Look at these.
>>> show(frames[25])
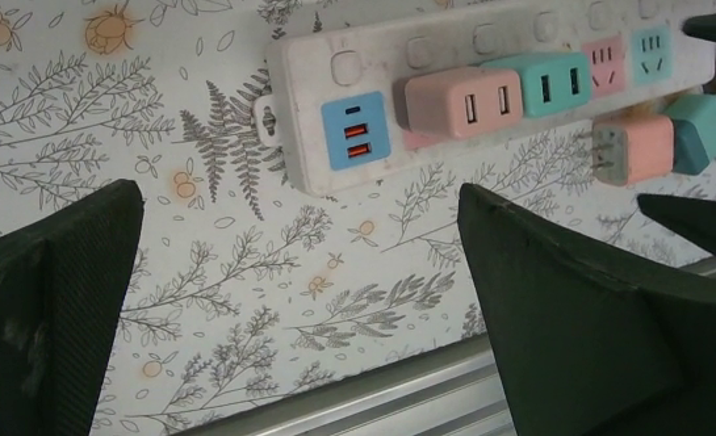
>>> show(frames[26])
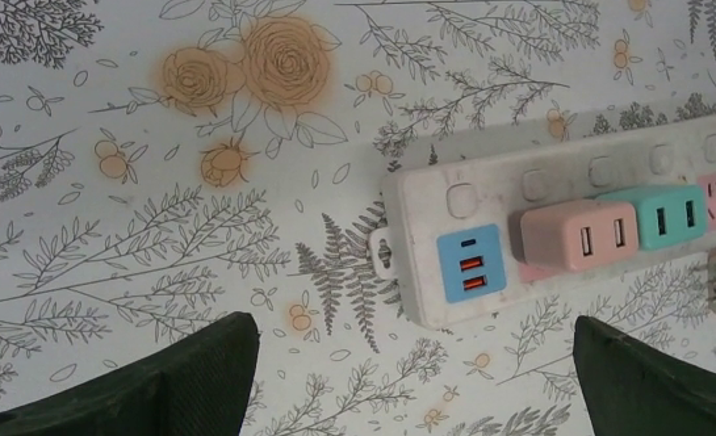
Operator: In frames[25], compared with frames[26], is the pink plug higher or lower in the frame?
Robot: higher
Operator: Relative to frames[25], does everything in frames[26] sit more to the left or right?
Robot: right
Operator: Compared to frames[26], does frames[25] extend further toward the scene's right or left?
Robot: right
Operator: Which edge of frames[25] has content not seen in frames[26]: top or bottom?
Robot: bottom
